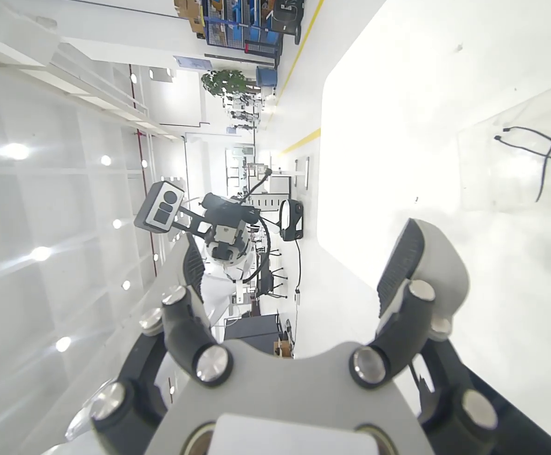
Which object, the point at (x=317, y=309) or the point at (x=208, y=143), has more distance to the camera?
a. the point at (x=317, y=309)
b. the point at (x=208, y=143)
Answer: b
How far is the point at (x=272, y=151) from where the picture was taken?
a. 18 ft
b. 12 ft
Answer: a
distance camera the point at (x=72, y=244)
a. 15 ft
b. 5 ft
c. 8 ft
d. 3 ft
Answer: a
